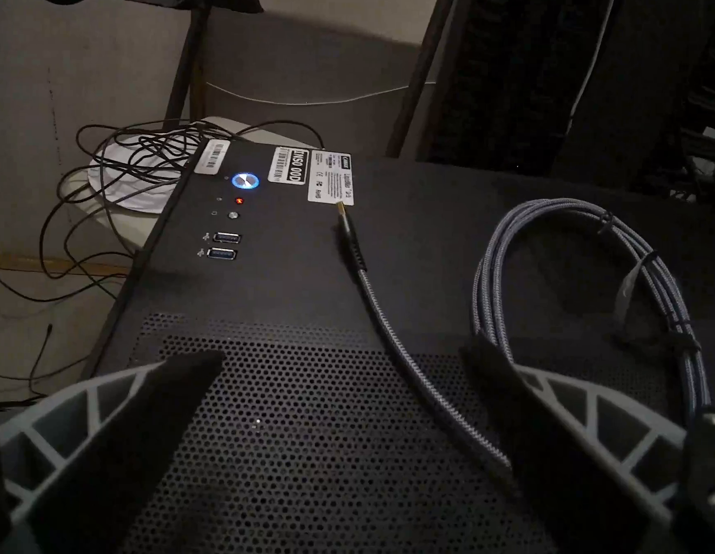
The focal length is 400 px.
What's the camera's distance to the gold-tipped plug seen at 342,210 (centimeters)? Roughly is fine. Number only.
24
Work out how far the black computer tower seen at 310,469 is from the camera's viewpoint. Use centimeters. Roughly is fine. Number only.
14
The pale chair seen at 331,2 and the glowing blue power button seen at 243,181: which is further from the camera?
pale chair
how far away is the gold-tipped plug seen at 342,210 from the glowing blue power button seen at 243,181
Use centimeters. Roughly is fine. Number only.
7
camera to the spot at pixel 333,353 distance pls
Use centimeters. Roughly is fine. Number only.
18
